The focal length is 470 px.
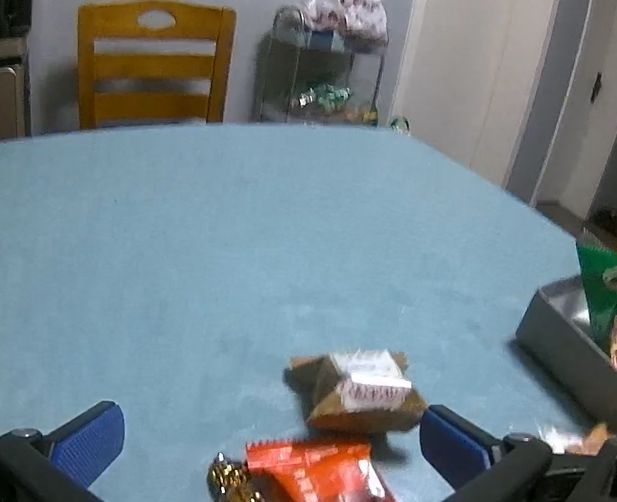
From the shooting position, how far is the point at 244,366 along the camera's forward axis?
0.768 ft

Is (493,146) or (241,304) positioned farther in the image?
(493,146)

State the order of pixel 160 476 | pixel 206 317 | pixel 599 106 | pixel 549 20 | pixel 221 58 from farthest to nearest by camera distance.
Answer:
pixel 599 106, pixel 549 20, pixel 221 58, pixel 206 317, pixel 160 476

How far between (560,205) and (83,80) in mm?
3275

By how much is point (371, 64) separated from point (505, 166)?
44.62 inches

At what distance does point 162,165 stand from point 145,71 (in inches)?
33.08

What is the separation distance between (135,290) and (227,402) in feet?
0.335

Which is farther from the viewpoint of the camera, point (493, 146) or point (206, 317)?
point (493, 146)

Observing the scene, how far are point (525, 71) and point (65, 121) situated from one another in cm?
206.0

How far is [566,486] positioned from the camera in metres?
0.079

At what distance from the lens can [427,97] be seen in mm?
1992

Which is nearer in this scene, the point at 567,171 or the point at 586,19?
the point at 586,19

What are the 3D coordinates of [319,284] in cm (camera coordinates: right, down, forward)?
(0.7, 2.2, 31.3)

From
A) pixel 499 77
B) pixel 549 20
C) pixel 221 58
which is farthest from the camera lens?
pixel 499 77

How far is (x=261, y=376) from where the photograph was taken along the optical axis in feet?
0.757

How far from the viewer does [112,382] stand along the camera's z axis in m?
0.206

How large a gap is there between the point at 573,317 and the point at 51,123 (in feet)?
4.530

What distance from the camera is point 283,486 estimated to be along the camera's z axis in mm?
155

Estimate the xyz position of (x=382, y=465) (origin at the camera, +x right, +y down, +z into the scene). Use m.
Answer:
(0.035, 0.097, 0.195)

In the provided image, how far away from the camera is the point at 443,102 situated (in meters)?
2.065

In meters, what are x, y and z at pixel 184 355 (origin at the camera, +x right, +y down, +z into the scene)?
(-0.064, 0.054, 0.233)

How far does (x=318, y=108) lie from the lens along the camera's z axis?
4.637 ft

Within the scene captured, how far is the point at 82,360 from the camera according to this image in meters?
0.213
